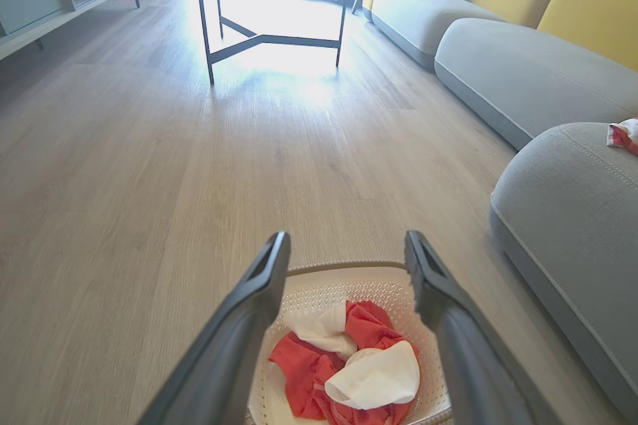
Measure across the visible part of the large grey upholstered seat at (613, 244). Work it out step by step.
Actual size ≈ 43.7 cm
Edge pixels: (613, 147), (613, 402)
Size in pixels = 402 − 147 = 255 px
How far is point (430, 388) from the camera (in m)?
0.424
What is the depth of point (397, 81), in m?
1.566
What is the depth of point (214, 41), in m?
1.559
